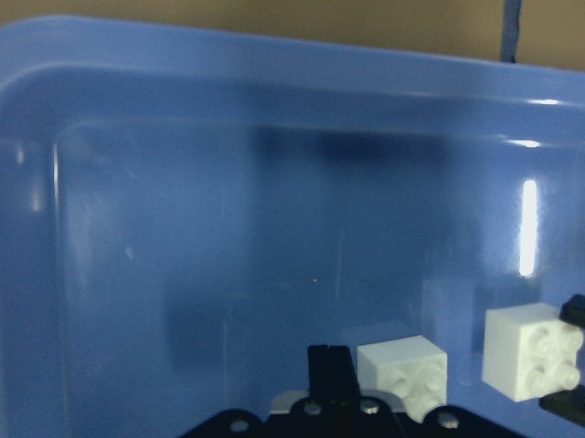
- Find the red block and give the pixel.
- I don't see a red block.
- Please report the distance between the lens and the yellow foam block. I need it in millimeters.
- I can't find the yellow foam block in this picture.
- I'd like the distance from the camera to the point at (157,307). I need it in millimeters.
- 157 mm
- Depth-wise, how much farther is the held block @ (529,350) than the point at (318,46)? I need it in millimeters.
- 46 mm
